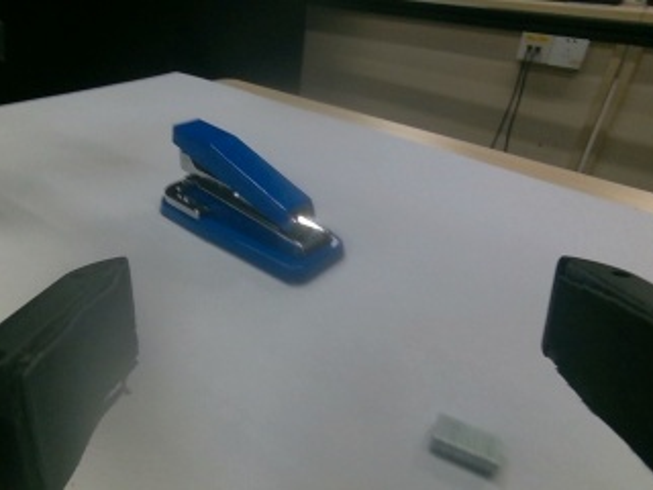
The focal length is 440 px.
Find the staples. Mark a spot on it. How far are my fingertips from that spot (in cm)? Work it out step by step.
Where the fingertips would meet: at (334, 278), depth ≈ 11.2 cm
Staples: at (466, 446), depth ≈ 16.6 cm
Ahead = object depth - fingertip depth = 16.6 - 11.2 = 5.4 cm
Right of the fingertips ≈ 5.4 cm
Down from the fingertips ≈ 6.7 cm
Total distance = √(ahead² + right² + down²) = √(5.4² + 5.4² + 6.7²) = 10.2 cm
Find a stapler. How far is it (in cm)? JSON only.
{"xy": [249, 203], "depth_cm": 27.1}
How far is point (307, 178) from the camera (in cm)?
37.0
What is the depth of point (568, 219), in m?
0.327
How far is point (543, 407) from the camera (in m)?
0.188
